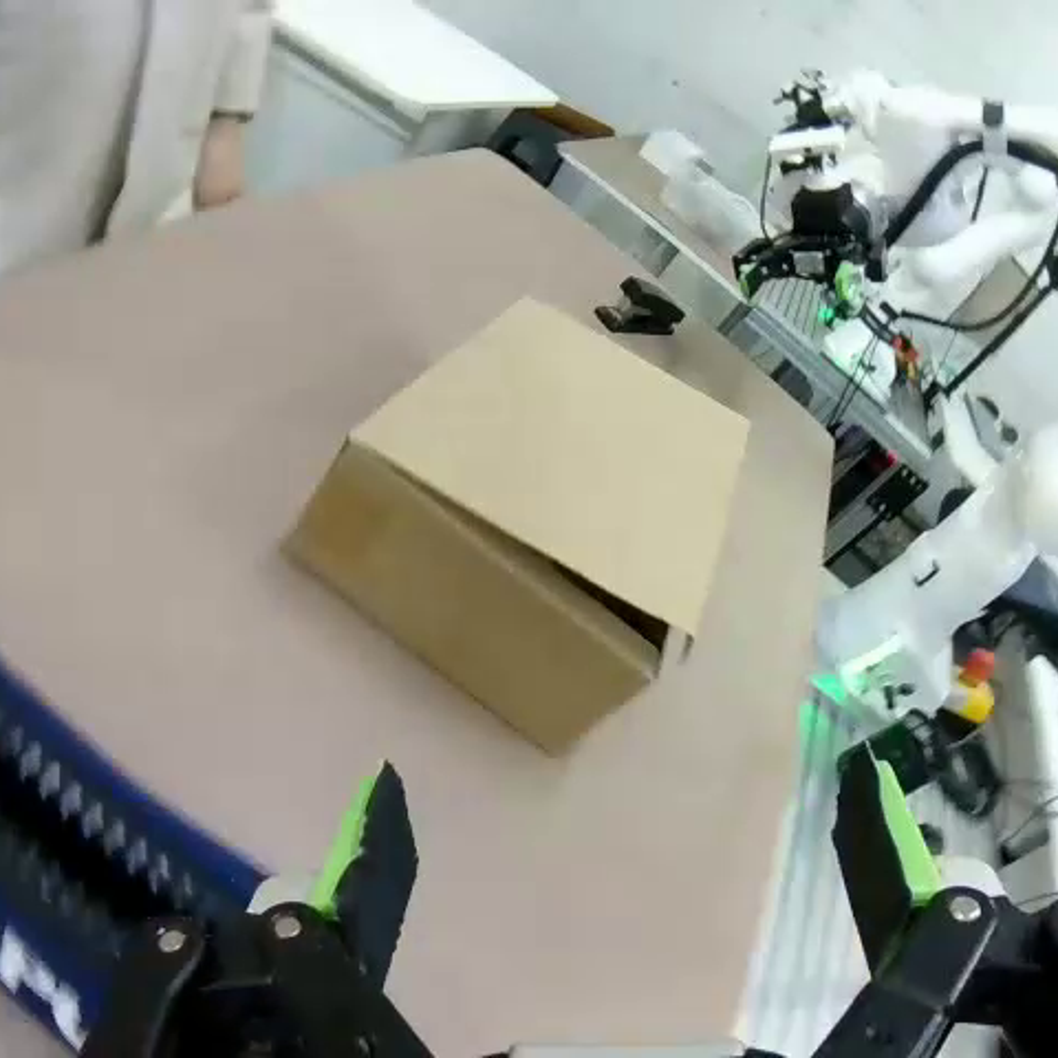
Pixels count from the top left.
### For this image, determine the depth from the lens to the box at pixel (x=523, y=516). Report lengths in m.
0.359 m

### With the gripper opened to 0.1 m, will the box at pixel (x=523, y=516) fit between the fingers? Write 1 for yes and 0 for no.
0

